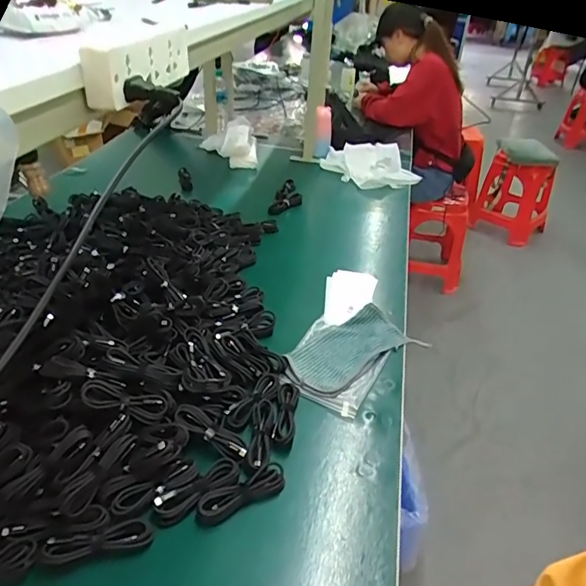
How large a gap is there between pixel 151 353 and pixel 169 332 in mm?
52

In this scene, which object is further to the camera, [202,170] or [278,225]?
[202,170]

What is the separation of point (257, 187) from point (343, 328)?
2.172ft

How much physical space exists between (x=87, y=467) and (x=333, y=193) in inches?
40.66

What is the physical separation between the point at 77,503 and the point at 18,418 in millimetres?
139

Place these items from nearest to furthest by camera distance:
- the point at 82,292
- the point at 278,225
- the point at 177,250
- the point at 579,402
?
the point at 82,292
the point at 177,250
the point at 278,225
the point at 579,402

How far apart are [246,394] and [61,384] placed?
256 mm

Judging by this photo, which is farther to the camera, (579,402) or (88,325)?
(579,402)

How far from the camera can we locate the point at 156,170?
67.21 inches

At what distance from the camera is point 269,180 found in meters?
1.41

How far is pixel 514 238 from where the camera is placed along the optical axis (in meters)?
2.62

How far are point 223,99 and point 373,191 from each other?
1.951 ft

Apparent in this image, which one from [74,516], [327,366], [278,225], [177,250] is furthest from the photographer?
[278,225]

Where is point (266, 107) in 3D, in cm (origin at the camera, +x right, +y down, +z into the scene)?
(-10.8, -74.5, 196.6)

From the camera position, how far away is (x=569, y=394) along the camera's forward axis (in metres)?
2.13

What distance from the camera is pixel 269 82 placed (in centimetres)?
209.7

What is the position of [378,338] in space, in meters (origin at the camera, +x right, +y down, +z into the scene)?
(0.150, 0.081, 0.863)

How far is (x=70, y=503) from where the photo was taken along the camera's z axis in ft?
1.89

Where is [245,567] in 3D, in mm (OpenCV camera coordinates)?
(-54, 314, 561)

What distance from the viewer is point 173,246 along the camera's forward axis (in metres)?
1.00

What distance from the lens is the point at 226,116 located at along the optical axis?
1.59 meters

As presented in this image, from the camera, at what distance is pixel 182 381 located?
701 millimetres

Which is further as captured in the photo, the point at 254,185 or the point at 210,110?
the point at 210,110
